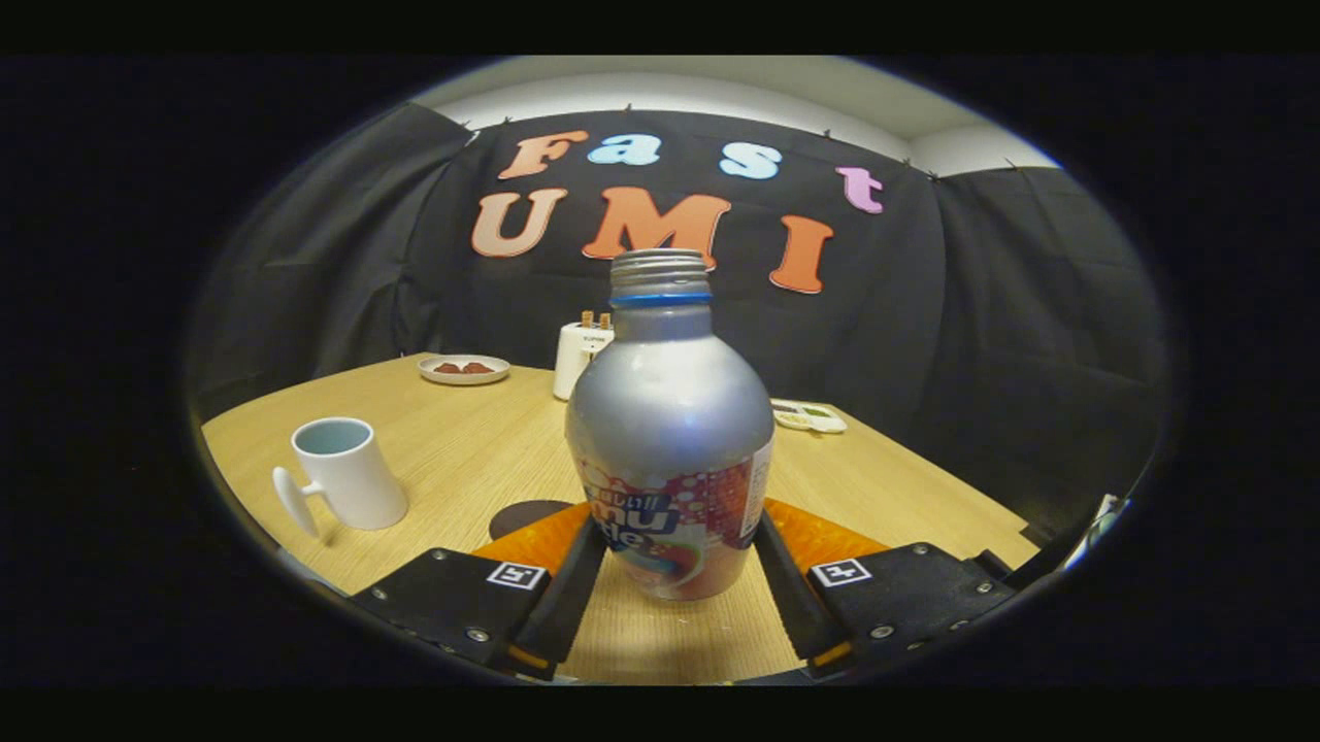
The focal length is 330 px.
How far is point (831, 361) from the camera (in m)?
0.875
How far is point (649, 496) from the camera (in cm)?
9.4
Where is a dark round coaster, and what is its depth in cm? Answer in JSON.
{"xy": [529, 511], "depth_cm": 24.6}
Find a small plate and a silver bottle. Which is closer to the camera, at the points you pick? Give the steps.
Small plate: pixel (460, 379), depth ~ 62.9 cm
Silver bottle: pixel (671, 420), depth ~ 8.9 cm
Compare the depths: 8.9 < 62.9
Closer: silver bottle
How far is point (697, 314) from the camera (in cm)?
10.0
